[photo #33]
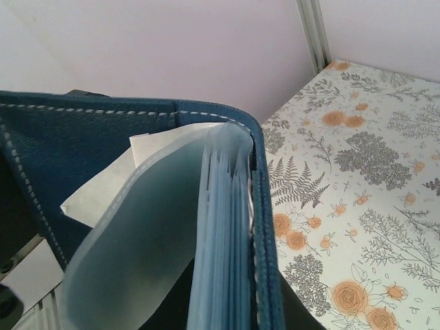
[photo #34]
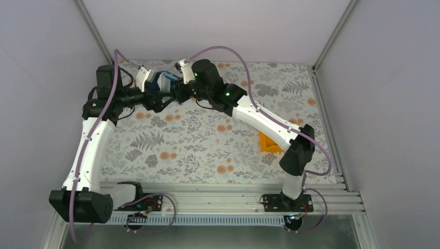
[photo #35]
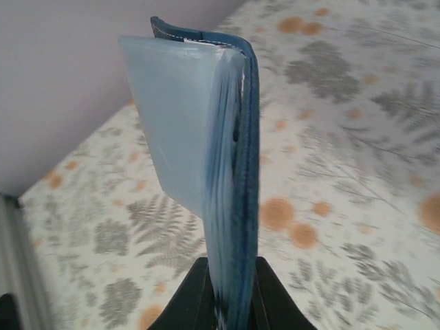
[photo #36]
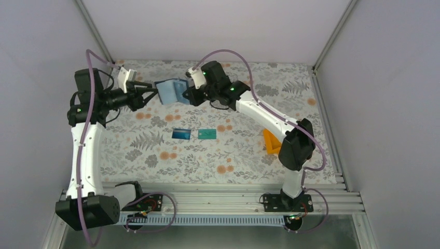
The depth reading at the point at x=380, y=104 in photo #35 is 0.36 meters.
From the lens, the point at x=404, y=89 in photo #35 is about 0.36 meters away.
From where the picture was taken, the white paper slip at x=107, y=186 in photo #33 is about 0.11 meters away.
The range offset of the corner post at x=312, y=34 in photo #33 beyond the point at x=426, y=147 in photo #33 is 0.20 meters.
